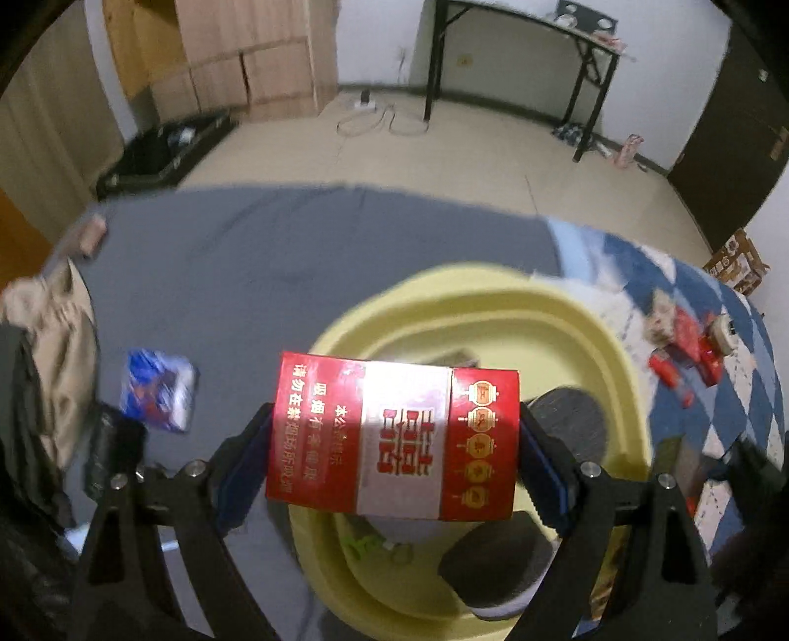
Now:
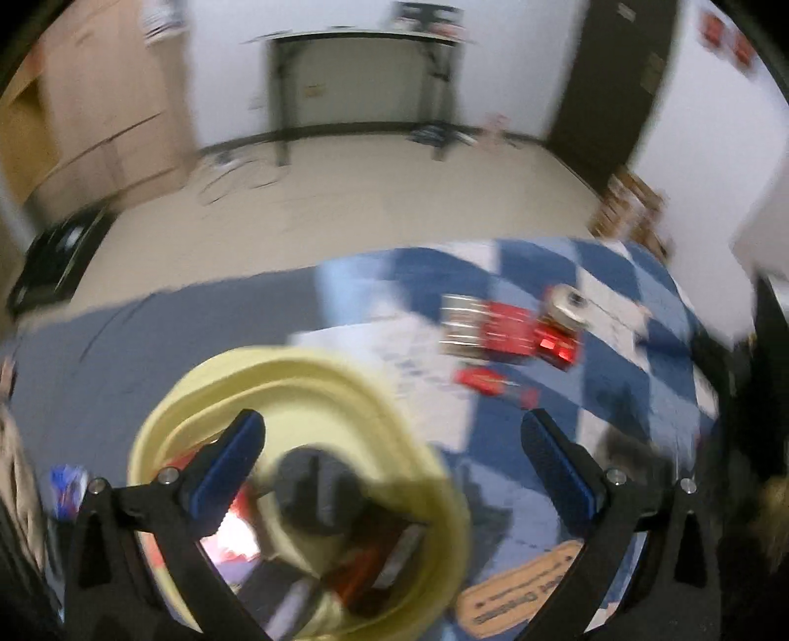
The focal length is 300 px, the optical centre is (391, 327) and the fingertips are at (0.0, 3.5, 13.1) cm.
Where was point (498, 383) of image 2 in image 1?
[674, 378]
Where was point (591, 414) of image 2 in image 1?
[714, 432]
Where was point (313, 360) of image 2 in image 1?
[569, 302]
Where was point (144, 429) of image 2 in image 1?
[344, 324]
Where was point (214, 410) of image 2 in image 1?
[449, 325]
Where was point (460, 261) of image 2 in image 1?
[651, 263]
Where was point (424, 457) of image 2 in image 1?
[643, 424]
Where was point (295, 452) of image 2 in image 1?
[565, 391]
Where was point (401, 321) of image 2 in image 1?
[618, 296]
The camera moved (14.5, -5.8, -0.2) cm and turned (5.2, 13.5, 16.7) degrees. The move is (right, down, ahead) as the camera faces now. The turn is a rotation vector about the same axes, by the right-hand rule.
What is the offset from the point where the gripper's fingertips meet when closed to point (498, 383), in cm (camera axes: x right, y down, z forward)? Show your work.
In image 1: (674, 378)
Lens distortion: too large to triangulate
Depth ~ 26.6 cm
Right of the camera ~ 10.1 cm
Down from the camera ~ 5.2 cm
Offset = (right, down, depth) - fingertips = (10.1, 5.2, 26.6) - (0.0, 3.5, 13.1) = (10.1, 1.7, 13.5) cm
Between the fingers? no
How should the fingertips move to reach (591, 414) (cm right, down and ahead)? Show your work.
In image 1: (714, 432)
Lens distortion: too large to triangulate
Depth ~ 26.3 cm
Right of the camera ~ 21.7 cm
Down from the camera ~ 9.5 cm
Offset = (right, down, depth) - fingertips = (21.7, 9.5, 26.3) - (0.0, 3.5, 13.1) = (21.7, 6.0, 13.2) cm
Between the fingers? no
